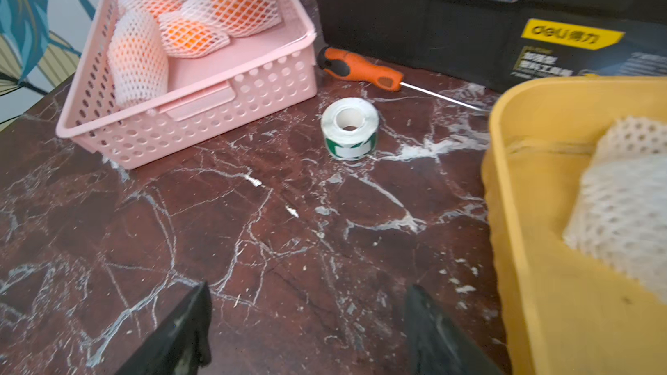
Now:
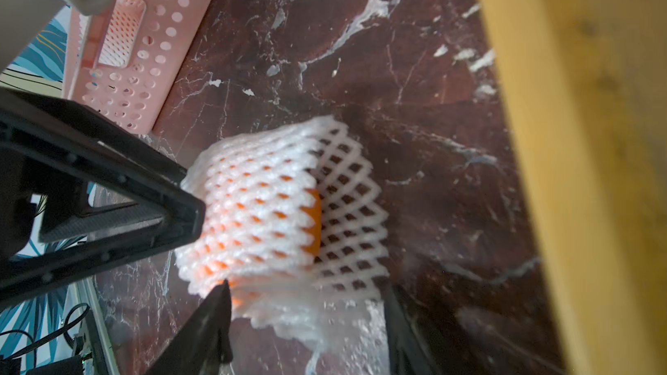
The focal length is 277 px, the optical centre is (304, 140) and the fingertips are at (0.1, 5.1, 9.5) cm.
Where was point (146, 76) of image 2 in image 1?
[181, 132]
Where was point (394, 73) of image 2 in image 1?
[415, 268]
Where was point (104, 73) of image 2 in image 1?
[157, 116]
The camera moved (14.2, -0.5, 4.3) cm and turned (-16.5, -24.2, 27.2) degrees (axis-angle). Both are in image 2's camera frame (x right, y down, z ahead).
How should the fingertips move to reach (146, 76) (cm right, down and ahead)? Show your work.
In image 1: (181, 132)
Lens distortion: small
With the camera's turn undone = (181, 132) rotated by (16.5, 24.2, -27.2) degrees = (291, 84)
Shift in x = 291 - 146 = 145 px
Pixels from centre = 291 - 304 = -13 px
Depth = (focal length · move right - pixels from centre · move ahead) / shift = (277 · 14.2 - (-13) · 4.3) / 145 = (3933.4 - (-55.9)) / 145 = 3989.3 / 145 = 27.5 cm
Right of the camera ≈ -15.7 cm
Down from the camera ≈ -5.9 cm
From the fingertips = (right, down, depth) - fingertips = (-15.7, -5.9, 27.5) - (0.1, 5.1, 9.5) = (-15.8, -11.0, 18.0) cm
Would closing now pinch that exact spot? no
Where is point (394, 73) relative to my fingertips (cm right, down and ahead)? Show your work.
In image 1: (415, 268)
Lens distortion: small
With the camera's turn undone = (415, 268) rotated by (16.5, 24.2, -27.2) degrees = (619, 97)
Shift in x = 619 - 394 = 225 px
Pixels from centre = 619 - 304 = 315 px
Depth = (focal length · move right - pixels from centre · move ahead) / shift = (277 · 14.2 - 315 · 4.3) / 225 = (3933.4 - 1354.5) / 225 = 2578.9 / 225 = 11.5 cm
Right of the camera ≈ 3.7 cm
Down from the camera ≈ -2.6 cm
From the fingertips = (right, down, depth) - fingertips = (3.7, -2.6, 11.5) - (0.1, 5.1, 9.5) = (3.6, -7.7, 2.0) cm
Would closing now pinch that exact spot? no
